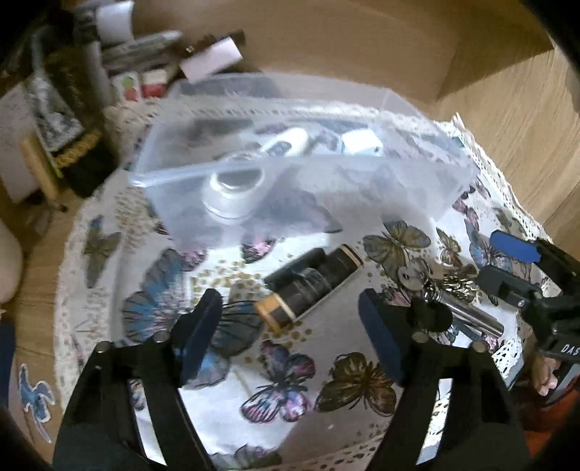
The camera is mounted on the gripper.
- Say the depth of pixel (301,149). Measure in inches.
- Pixel (301,149) sits about 7.8 inches away.
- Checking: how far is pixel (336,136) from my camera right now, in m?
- It's about 0.260 metres away.
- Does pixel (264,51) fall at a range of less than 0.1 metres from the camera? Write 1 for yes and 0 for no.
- 0
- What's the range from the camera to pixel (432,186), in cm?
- 14.8 centimetres, roughly.
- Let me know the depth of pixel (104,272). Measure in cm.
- Pixel (104,272) sits about 12.0 centimetres away.
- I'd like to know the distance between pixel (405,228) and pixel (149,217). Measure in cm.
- The distance is about 22.2 centimetres.
